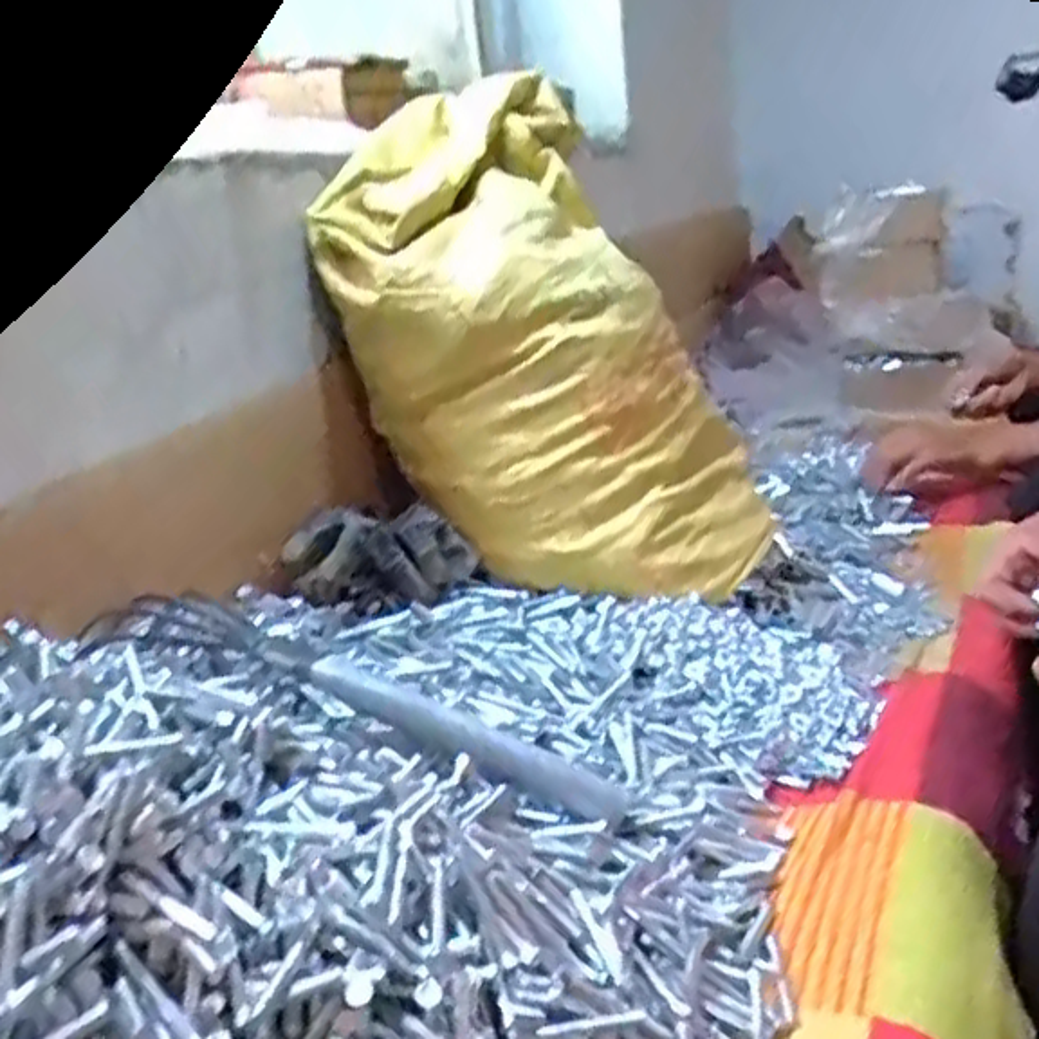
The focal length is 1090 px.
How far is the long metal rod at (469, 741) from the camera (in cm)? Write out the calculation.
Opposite edges: (308, 668), (625, 812)
Physical size ≈ 18.7 cm
Size in the image = √((625 - 308)² + (812 - 668)²) = 348 px
Depth = focal length × physical size / size in the image = 1090 × 18.7 / 348 = 58.6 cm
